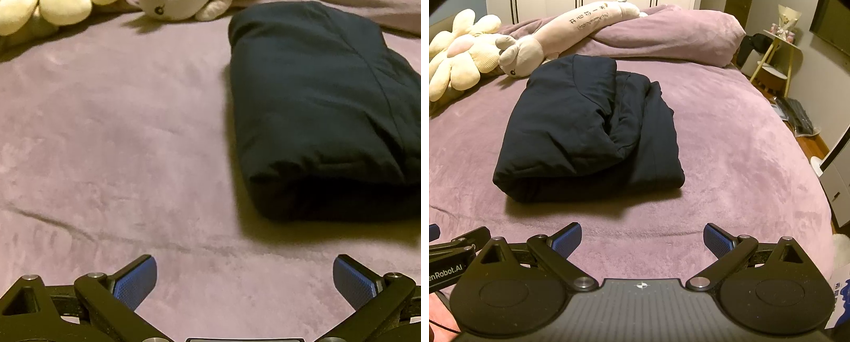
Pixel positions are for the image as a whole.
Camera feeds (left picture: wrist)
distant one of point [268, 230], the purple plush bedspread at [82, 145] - the purple plush bedspread at [82, 145]
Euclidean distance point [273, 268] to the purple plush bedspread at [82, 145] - 11.1 inches
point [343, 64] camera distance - 10.9 inches
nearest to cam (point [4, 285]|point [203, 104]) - point [4, 285]
